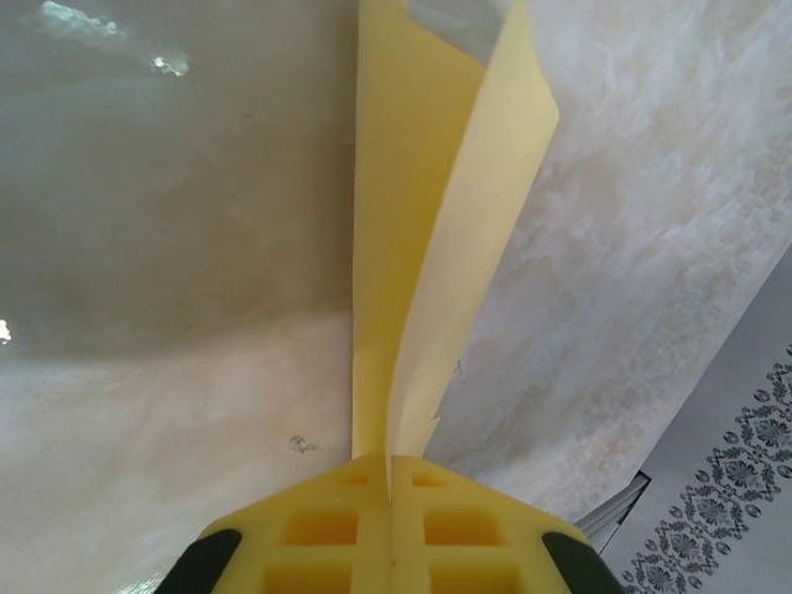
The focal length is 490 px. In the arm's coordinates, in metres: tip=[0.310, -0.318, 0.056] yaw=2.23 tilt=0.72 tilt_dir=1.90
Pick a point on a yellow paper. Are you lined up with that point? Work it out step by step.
Yellow paper: at (452, 136)
Where the gripper would land if it went straight down: (286, 362)
Error right in the picture ~ 0.044 m
Error up in the picture ~ 0.047 m
Picture right, in the arm's axes = (cos(yaw), sin(yaw)) = (cos(2.23), sin(2.23)) = (-0.612, 0.790)
Picture up, in the arm's axes = (-sin(yaw), cos(yaw)) = (-0.790, -0.612)
Move = error right * picture right + error up * picture up = 0.044 * (-0.612, 0.790) + 0.047 * (-0.790, -0.612) = (-0.064, 0.006) m
Goal = tip + move = (0.310, -0.318) + (-0.064, 0.006) = (0.246, -0.312) m
Length of the move = sqrt((-0.064)**2 + 0.006**2) = 0.064 m
Lined up (within 0.02 m)? 0.064 >= 0.02, so no
